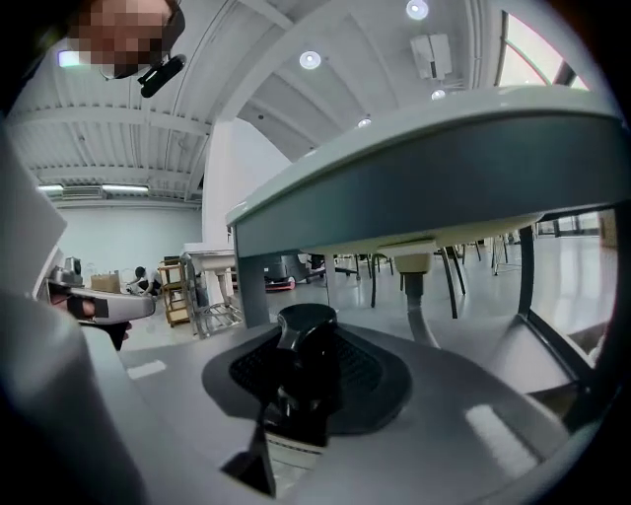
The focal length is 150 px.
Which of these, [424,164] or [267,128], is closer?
[424,164]

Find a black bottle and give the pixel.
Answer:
(304, 371)

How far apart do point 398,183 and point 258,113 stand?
6.806m

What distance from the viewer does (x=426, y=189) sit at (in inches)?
3.68

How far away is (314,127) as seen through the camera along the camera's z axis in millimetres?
5646

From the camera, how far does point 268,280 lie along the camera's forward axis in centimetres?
148.5

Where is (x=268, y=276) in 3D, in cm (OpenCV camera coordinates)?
(-44.2, 28.2, 148.1)

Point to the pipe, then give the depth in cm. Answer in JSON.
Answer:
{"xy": [419, 295], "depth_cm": 25.3}

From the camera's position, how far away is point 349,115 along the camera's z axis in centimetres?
501.7

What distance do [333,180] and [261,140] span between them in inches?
158.50

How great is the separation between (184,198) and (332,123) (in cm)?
649.5

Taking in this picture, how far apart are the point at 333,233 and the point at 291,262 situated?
58.74 inches

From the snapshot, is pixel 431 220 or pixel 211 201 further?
pixel 211 201

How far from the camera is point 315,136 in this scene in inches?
242.94

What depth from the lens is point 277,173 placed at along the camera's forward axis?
332.0 cm

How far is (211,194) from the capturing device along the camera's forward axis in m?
1.401

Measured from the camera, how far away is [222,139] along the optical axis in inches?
58.27

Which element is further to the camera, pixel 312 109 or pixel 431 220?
pixel 312 109

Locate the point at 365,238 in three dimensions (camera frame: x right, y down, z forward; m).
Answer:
(0.049, -0.010, 0.132)
